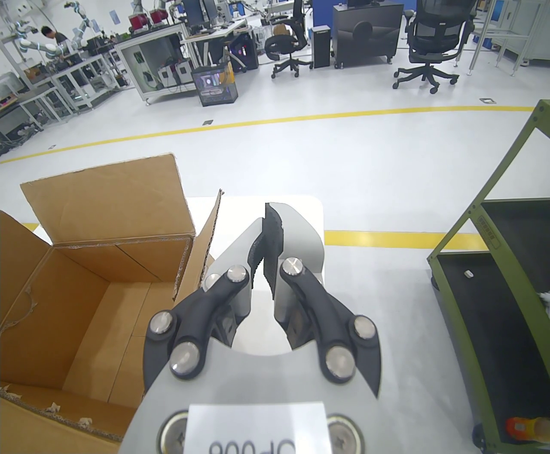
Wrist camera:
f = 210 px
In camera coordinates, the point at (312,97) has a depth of 7.9 feet.
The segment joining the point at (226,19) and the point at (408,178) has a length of 13.8 feet.
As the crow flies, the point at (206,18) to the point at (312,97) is 6.2 feet.
